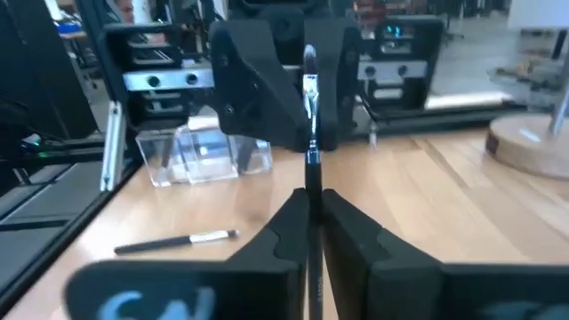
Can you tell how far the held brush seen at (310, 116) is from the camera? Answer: Maybe 4.1 inches.
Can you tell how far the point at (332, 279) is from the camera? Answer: Maybe 3.4 inches.
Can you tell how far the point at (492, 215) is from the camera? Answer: Maybe 12.2 inches.
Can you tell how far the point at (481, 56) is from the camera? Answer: Maybe 153.2 inches.
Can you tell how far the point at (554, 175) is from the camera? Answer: Maybe 14.0 inches.
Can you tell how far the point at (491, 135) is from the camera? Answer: Maybe 16.3 inches.
